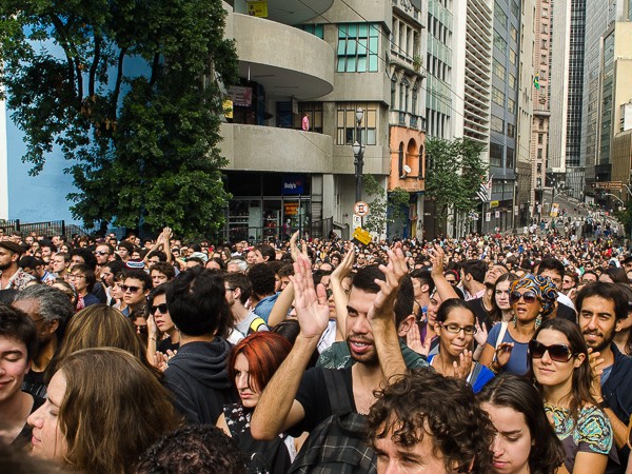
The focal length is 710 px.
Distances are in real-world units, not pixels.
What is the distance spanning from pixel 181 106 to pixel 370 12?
66.9 ft

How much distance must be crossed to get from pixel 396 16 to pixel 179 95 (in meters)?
24.9

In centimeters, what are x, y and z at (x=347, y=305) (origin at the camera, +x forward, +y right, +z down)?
(407, 18, 40)

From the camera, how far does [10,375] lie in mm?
3648

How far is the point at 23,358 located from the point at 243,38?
1105 inches

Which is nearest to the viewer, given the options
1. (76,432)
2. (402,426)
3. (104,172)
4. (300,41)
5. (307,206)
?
(402,426)

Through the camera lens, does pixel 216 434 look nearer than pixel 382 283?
Yes

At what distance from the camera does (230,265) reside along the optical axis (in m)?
9.93

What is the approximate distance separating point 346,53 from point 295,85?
6.05 m

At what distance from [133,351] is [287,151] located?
29.6m

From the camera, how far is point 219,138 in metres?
24.5

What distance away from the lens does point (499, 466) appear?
2.83m

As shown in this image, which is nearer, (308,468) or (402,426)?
(402,426)

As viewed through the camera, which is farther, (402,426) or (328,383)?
(328,383)

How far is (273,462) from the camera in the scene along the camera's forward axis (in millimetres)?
3270

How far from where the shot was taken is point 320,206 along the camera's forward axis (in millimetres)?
38735

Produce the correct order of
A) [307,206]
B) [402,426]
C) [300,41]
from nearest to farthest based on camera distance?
[402,426] → [300,41] → [307,206]

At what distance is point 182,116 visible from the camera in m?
22.7

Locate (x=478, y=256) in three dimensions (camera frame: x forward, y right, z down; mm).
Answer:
(24050, 5591, 670)

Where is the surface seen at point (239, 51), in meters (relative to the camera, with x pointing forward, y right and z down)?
(30.23, -3.22, -7.88)

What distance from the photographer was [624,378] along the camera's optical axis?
4.10m

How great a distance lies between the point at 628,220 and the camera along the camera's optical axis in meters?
52.2

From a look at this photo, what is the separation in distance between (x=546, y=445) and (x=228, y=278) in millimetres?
4081
